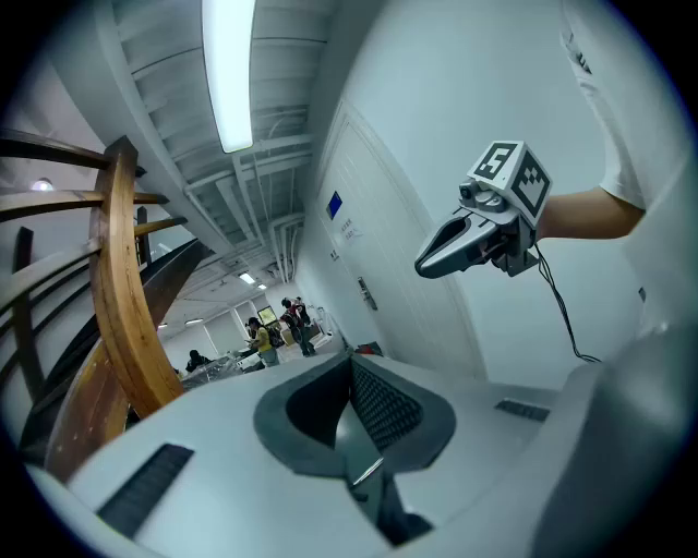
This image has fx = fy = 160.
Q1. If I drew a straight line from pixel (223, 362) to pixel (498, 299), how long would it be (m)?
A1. 1.75 m

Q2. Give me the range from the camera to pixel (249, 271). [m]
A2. 3.51 m

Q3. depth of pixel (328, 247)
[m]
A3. 1.91 m

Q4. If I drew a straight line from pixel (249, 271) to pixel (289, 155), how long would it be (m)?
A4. 3.12 m

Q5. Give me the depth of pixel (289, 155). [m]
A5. 1.18 m

